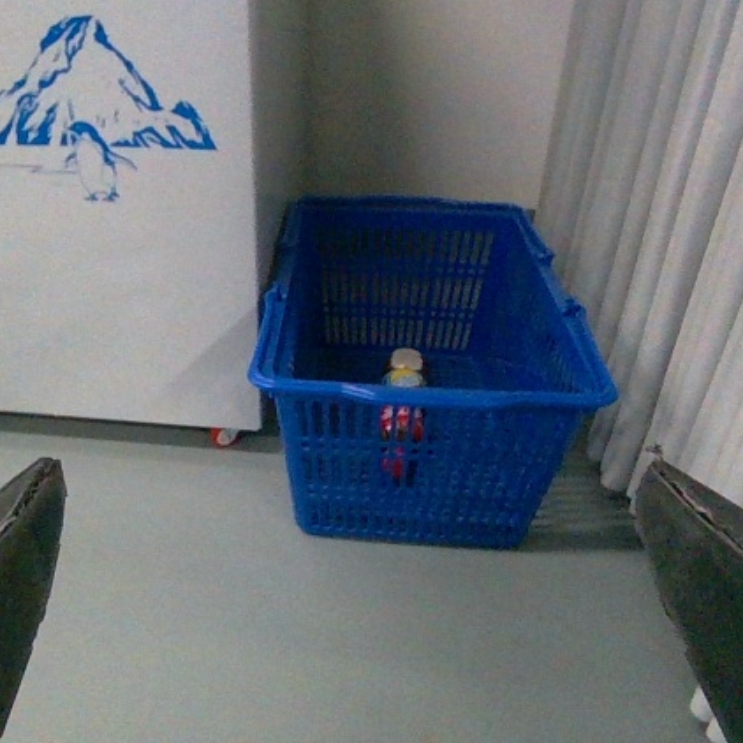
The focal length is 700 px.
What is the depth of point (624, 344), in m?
0.802
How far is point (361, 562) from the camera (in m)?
0.775
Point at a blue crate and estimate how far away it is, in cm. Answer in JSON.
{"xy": [441, 277], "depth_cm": 104.2}
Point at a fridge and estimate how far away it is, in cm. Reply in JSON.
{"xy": [30, 101], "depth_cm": 68.6}
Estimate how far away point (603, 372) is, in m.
0.635
